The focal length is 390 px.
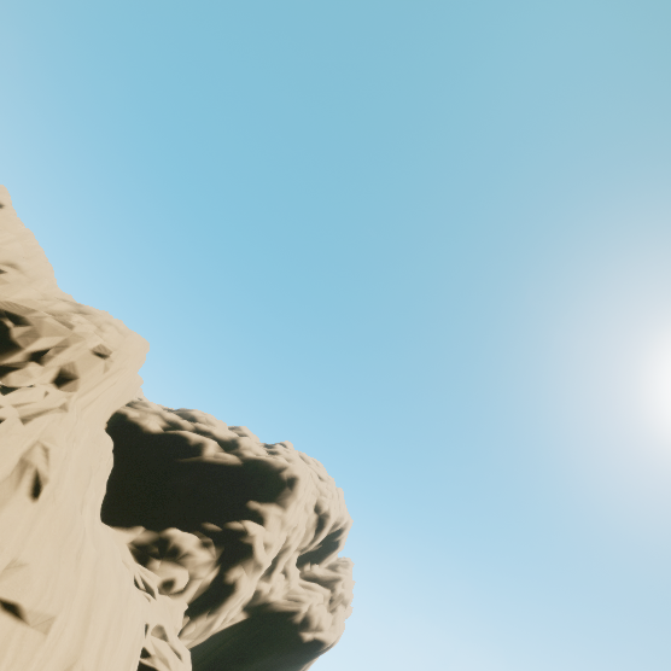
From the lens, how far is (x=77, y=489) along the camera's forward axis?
1456 cm

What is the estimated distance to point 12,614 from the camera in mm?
9248

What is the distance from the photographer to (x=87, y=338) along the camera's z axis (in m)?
19.7

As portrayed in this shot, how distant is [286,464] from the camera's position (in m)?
32.1

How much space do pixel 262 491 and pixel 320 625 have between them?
14.3 m

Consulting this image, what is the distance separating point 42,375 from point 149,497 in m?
12.3

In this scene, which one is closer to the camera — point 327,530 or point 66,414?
point 66,414

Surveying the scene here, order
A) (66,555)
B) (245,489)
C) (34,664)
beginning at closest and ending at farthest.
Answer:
(34,664), (66,555), (245,489)

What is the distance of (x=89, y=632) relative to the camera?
11.1 m

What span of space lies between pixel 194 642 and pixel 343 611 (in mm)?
16703

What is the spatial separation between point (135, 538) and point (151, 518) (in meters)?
2.15

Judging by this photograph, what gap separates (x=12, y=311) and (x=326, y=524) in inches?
1187

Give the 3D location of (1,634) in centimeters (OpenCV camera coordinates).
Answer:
(-774, 692, 889)

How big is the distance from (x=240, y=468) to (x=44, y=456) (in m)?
18.8

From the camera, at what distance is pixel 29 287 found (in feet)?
67.6

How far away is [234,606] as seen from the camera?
27484mm

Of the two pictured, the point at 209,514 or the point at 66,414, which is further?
the point at 209,514

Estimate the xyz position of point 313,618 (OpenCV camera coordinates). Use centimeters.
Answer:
(-201, 2429, 3280)

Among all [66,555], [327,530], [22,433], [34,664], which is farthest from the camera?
[327,530]

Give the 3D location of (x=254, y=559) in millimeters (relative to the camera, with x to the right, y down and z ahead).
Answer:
(-5782, 15723, 26892)

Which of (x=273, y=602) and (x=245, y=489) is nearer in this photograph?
(x=245, y=489)

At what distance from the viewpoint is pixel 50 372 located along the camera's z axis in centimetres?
1711

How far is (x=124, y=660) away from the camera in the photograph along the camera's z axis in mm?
12969
